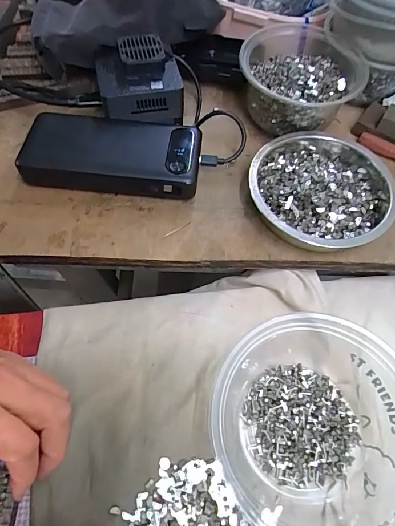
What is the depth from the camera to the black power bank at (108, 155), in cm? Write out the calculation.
Edges: (19, 149), (199, 167)
Physical size across the view ≈ 16.6 cm
Size in the image = √((199 - 19)² + (167 - 149)²) = 181 px
Focal length ≈ 360 px
Depth = focal length · physical size / size in the image = 360 · 16.6 / 181 = 33.0 cm
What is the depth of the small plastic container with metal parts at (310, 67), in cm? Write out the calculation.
Edges: (240, 67), (369, 67)
Physical size across the view ≈ 12.6 cm
Size in the image = 369 - 240 = 129 px
Depth = focal length · physical size / size in the image = 360 · 12.6 / 129 = 35.2 cm
